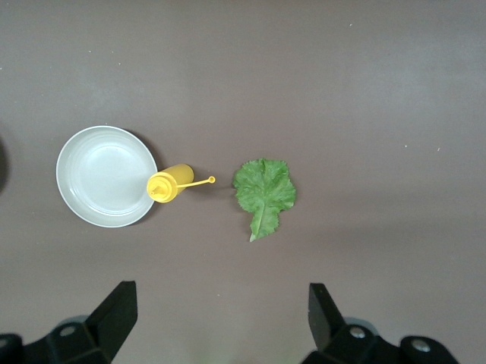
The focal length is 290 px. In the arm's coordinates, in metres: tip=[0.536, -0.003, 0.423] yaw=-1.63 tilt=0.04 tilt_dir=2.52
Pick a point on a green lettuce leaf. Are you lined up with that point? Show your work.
Green lettuce leaf: pixel (266, 189)
Going straight down, the gripper lands at: (241, 182)
Error right in the image ≈ 0.047 m
Error up in the image ≈ -0.015 m
Image right, in the arm's axes = (cos(yaw), sin(yaw)) = (cos(-1.63), sin(-1.63)) = (-0.059, -0.998)
Image up, in the arm's axes = (-sin(yaw), cos(yaw)) = (0.998, -0.059)
Move = error right * image right + error up * image up = 0.047 * (-0.059, -0.998) + (-0.015) * (0.998, -0.059) = (-0.018, -0.046) m
Target = tip + move = (0.536, -0.003) + (-0.018, -0.046) = (0.518, -0.049) m
Length of the move = sqrt((-0.018)^2 + (-0.046)^2) = 0.049 m
Lined up (within 0.02 m)? 0.049 >= 0.02, so no
